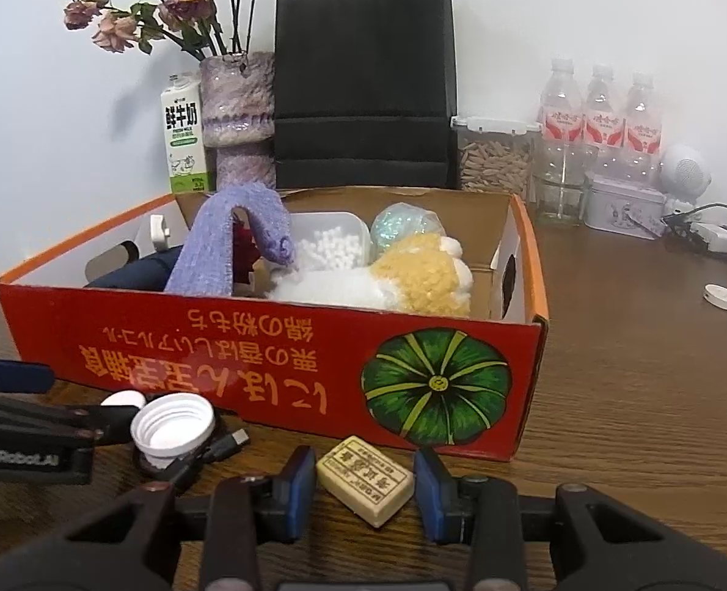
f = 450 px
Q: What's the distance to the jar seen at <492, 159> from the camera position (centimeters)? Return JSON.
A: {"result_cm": 55.8}
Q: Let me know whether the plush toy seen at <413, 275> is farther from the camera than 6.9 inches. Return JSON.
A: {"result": true}
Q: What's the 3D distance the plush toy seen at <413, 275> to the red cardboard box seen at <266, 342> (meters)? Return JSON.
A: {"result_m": 0.088}
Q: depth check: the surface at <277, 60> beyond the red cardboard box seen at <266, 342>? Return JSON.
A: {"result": true}
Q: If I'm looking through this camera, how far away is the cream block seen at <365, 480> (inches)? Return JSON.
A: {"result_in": 5.8}
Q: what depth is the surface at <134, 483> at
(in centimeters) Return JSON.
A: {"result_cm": 17.4}
